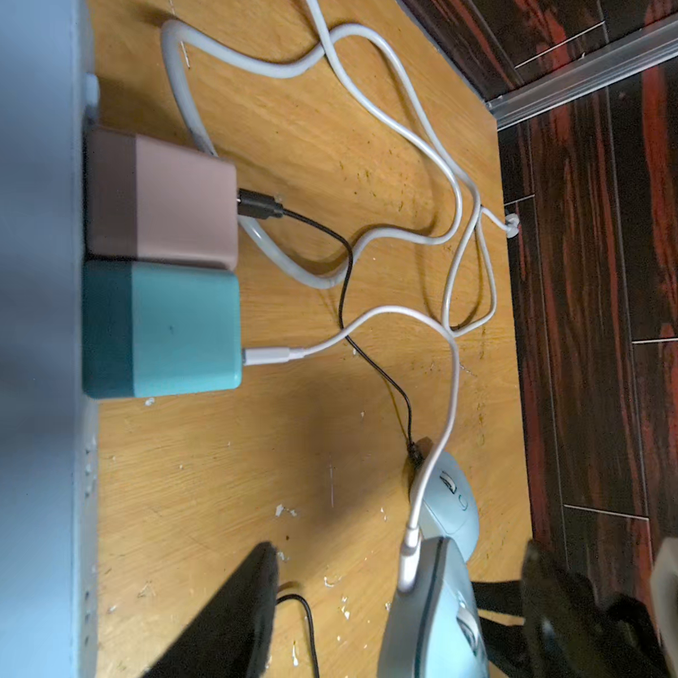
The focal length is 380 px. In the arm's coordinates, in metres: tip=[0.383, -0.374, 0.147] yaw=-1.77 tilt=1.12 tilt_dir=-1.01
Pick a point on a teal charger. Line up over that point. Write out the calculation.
Teal charger: at (161, 314)
Going straight down, the gripper lands at: (148, 503)
Error right in the image: about -0.029 m, after correcting for the viewing angle (in raw pixels, the point is right of the landing spot)
Error up in the image: about 0.063 m
Image right, in the arm's axes = (cos(yaw), sin(yaw)) = (cos(-1.77), sin(-1.77)) = (-0.198, -0.980)
Image up, in the arm's axes = (-sin(yaw), cos(yaw)) = (0.980, -0.198)
Move = error right * image right + error up * image up = -0.029 * (-0.198, -0.980) + 0.063 * (0.980, -0.198) = (0.067, 0.016) m
New position = tip + move = (0.383, -0.374) + (0.067, 0.016) = (0.450, -0.358) m
Length of the move = sqrt(0.067^2 + 0.016^2) = 0.069 m
Lined up already (within 0.02 m)? 0.069 >= 0.02, so no
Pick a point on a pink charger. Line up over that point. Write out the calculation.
Pink charger: at (161, 189)
Going straight down, the gripper lands at: (148, 503)
Error right in the image: about -0.033 m, after correcting for the viewing angle (in raw pixels, the point is right of the landing spot)
Error up in the image: about 0.104 m
Image right, in the arm's axes = (cos(yaw), sin(yaw)) = (cos(-1.77), sin(-1.77)) = (-0.198, -0.980)
Image up, in the arm's axes = (-sin(yaw), cos(yaw)) = (0.980, -0.198)
Move = error right * image right + error up * image up = -0.033 * (-0.198, -0.980) + 0.104 * (0.980, -0.198) = (0.108, 0.012) m
New position = tip + move = (0.383, -0.374) + (0.108, 0.012) = (0.491, -0.362) m
Length of the move = sqrt(0.108^2 + 0.012^2) = 0.109 m
Lined up already (within 0.02 m)? 0.109 >= 0.02, so no
